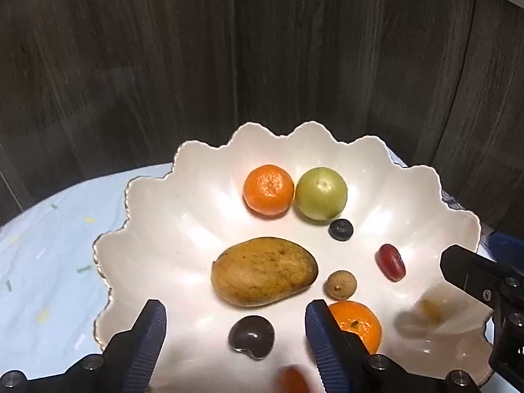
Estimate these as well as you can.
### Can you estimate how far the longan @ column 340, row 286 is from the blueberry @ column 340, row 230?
roughly 65 mm

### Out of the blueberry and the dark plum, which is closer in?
the dark plum

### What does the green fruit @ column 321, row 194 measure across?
roughly 47 mm

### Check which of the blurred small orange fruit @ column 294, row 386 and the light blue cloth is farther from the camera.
the light blue cloth

